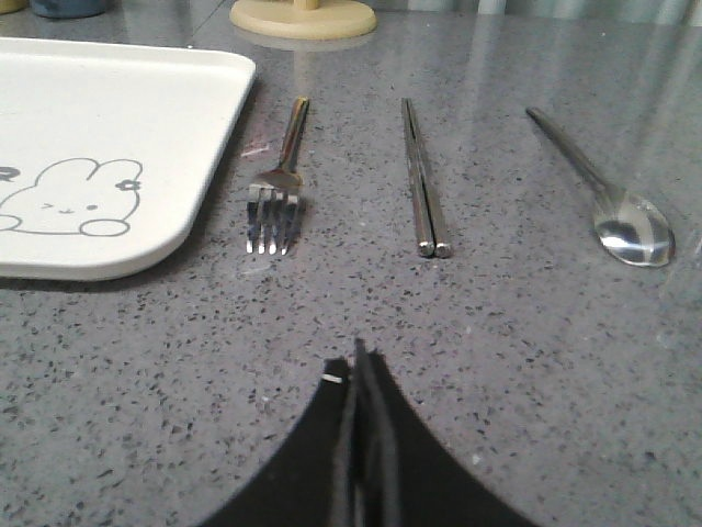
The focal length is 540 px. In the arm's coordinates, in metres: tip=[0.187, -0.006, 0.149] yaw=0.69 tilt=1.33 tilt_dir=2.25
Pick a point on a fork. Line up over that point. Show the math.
Fork: pixel (280, 181)
Where the gripper would land: (359, 512)
Offset right in the image ≈ -0.035 m
Offset up in the image ≈ 0.147 m
Image right, in the arm's axes = (cos(yaw), sin(yaw)) = (cos(0.69), sin(0.69)) = (0.771, 0.637)
Image up, in the arm's axes = (-sin(yaw), cos(yaw)) = (-0.637, 0.771)
Move = offset right · image right + offset up · image up = -0.035 · (0.771, 0.637) + 0.147 · (-0.637, 0.771) = (-0.121, 0.091) m
Goal = tip + move = (0.187, -0.006) + (-0.121, 0.091) = (0.066, 0.085) m
Length of the move = √((-0.121)² + 0.091²) = 0.151 m
Already lined up (within 0.02 m)? 0.151 ≥ 0.02, so no
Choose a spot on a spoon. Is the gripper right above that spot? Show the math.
Spoon: pixel (609, 198)
Where the gripper would land: (359, 512)
Offset right in the image ≈ 0.133 m
Offset up in the image ≈ 0.172 m
Image right, in the arm's axes = (cos(yaw), sin(yaw)) = (cos(0.69), sin(0.69)) = (0.771, 0.637)
Image up, in the arm's axes = (-sin(yaw), cos(yaw)) = (-0.637, 0.771)
Move = offset right · image right + offset up · image up = 0.133 · (0.771, 0.637) + 0.172 · (-0.637, 0.771) = (-0.007, 0.217) m
Goal = tip + move = (0.187, -0.006) + (-0.007, 0.217) = (0.180, 0.211) m
Length of the move = √((-0.007)² + 0.217²) = 0.217 m
Lined up (within 0.02 m)? 0.217 ≥ 0.02, so no
